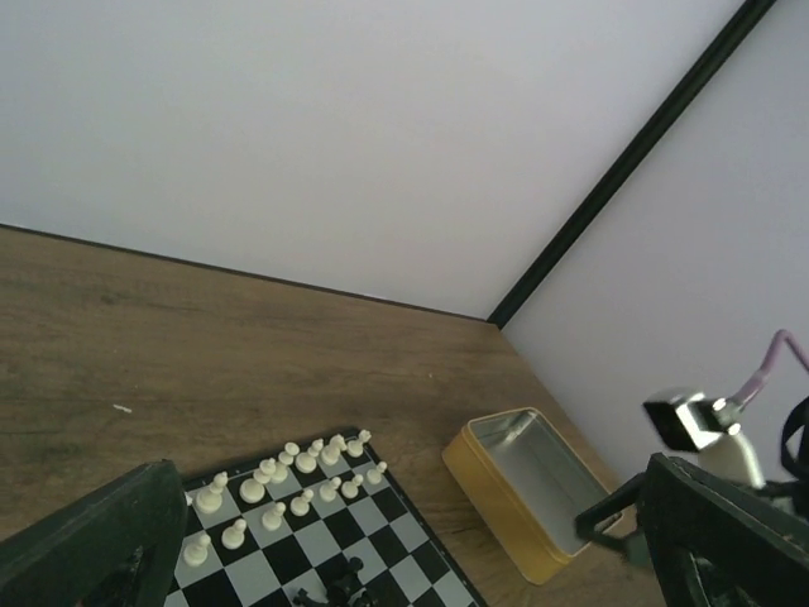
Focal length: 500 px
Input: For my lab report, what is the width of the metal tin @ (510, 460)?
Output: About 8.4 in.
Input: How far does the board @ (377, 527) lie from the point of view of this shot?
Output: 17.8 in from the camera.
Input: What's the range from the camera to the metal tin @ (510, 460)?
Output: About 26.9 in from the camera.
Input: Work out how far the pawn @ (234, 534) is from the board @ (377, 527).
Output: Close to 5.4 in.
